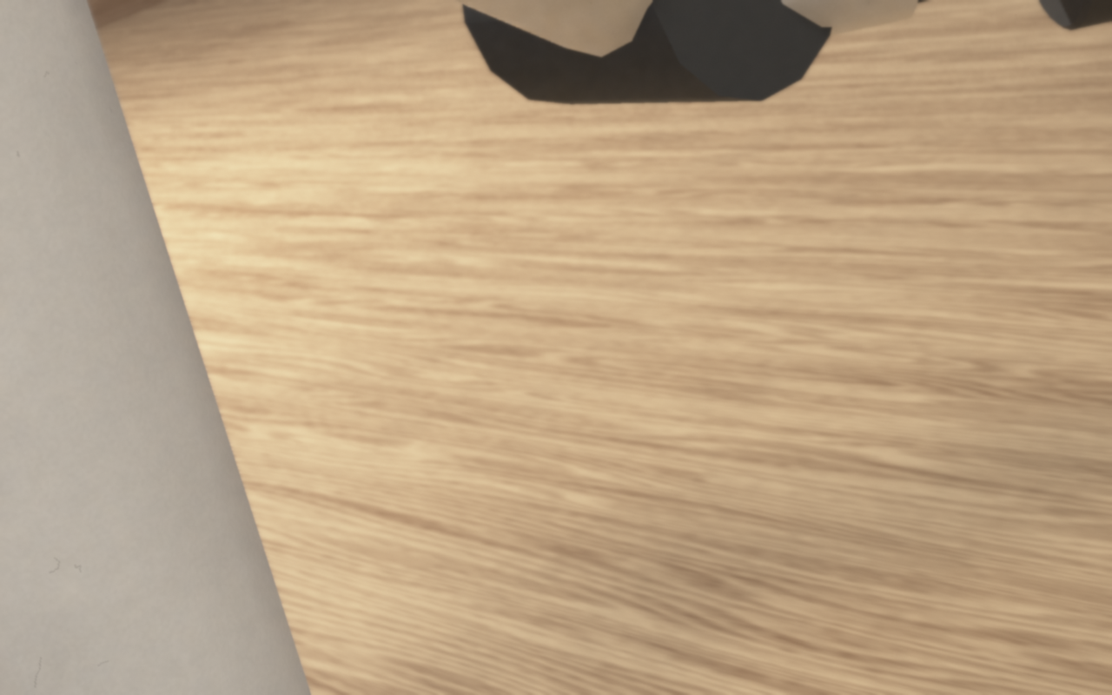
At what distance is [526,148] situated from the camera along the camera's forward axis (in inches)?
62.28

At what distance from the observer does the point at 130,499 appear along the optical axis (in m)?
0.26

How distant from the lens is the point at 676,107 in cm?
156.6

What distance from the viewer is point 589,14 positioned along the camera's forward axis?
46.0cm

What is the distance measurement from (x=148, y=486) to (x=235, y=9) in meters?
2.83

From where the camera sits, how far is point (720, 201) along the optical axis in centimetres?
128.1

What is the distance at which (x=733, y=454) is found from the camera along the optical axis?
2.936ft

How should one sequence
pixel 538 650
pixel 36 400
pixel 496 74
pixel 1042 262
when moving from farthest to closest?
pixel 1042 262
pixel 538 650
pixel 496 74
pixel 36 400

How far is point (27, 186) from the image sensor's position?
0.799 ft

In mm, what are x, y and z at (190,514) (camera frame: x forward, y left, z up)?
(266, 52, -24)

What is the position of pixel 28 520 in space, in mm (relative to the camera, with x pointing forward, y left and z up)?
(251, 71, -23)

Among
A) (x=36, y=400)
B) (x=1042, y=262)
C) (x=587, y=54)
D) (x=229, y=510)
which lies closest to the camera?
(x=36, y=400)

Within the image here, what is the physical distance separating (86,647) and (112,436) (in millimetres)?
30

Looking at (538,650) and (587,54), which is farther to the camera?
(538,650)

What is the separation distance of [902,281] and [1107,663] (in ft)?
1.39

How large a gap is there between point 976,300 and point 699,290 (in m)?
0.19

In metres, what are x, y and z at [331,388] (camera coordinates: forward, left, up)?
(1.150, 0.139, -0.025)

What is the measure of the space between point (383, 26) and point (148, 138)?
0.41 m

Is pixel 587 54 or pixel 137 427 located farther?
pixel 587 54

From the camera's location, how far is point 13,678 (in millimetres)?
257

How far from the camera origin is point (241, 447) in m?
1.10

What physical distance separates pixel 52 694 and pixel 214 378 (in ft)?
3.25

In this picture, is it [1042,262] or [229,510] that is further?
[1042,262]
